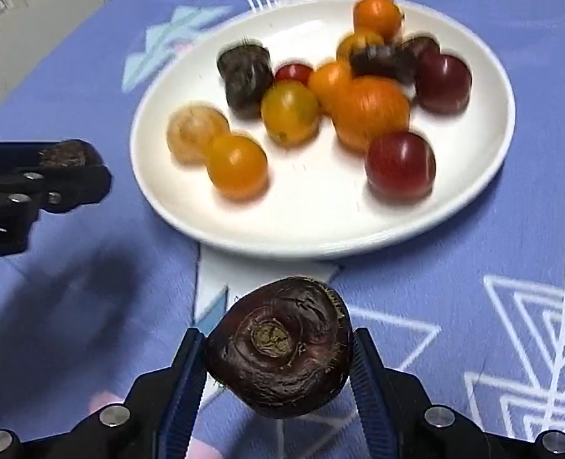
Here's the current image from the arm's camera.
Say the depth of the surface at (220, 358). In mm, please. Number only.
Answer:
109
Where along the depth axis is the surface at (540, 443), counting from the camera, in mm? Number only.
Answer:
61
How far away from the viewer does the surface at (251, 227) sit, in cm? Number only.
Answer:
23.1
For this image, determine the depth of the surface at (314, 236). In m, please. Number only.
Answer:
0.220
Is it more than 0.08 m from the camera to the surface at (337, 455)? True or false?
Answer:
true
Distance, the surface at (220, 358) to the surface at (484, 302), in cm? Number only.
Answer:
14.1
